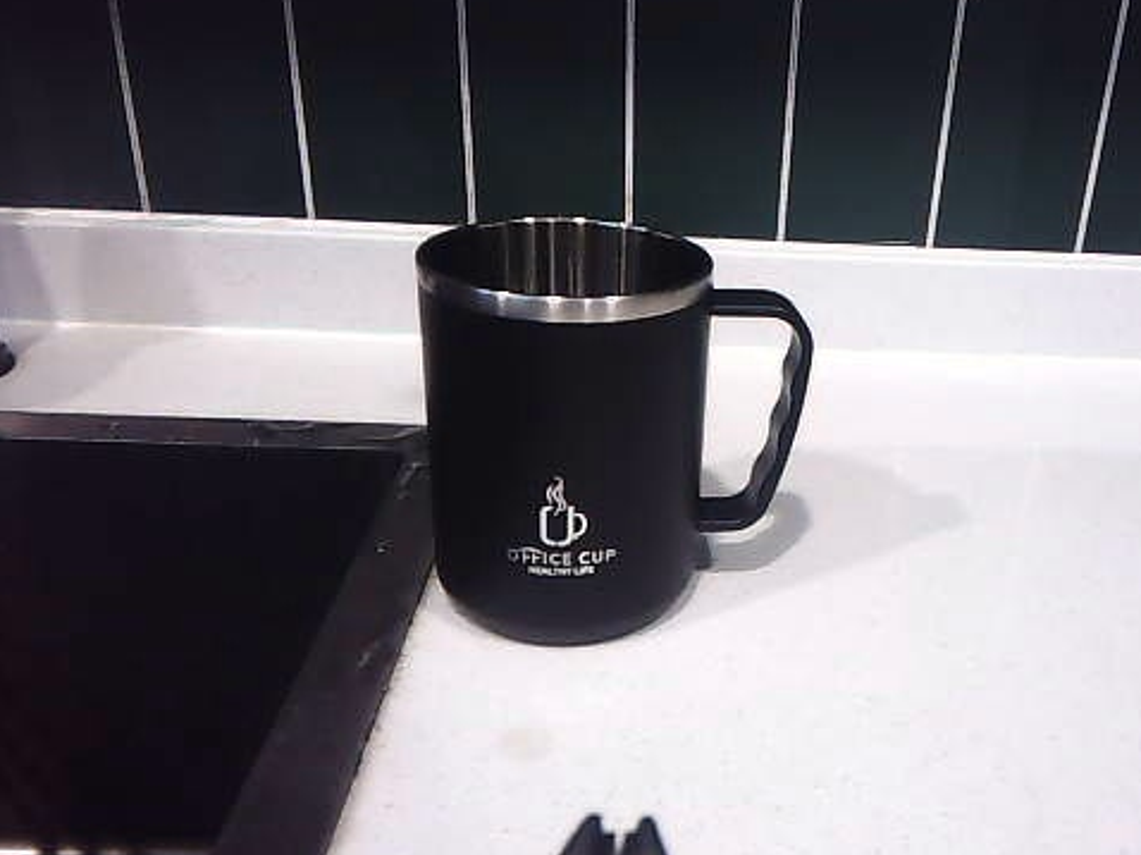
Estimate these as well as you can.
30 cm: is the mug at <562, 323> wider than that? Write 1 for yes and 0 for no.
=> 0
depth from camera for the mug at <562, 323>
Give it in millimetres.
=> Depth: 283 mm.
